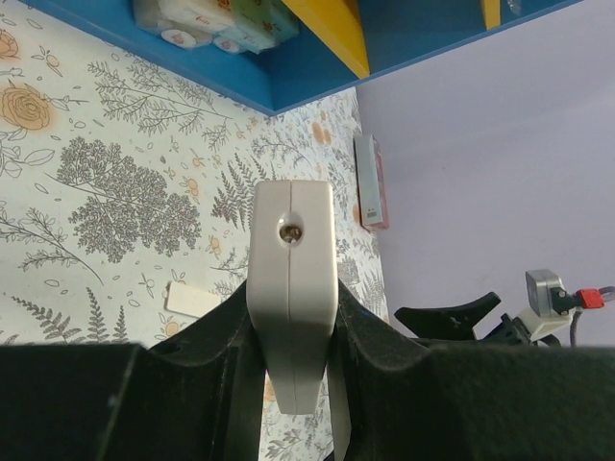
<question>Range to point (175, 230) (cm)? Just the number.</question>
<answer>32.2</answer>
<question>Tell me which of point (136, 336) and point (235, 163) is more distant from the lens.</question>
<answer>point (235, 163)</answer>
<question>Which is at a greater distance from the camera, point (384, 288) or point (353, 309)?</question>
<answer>point (384, 288)</answer>
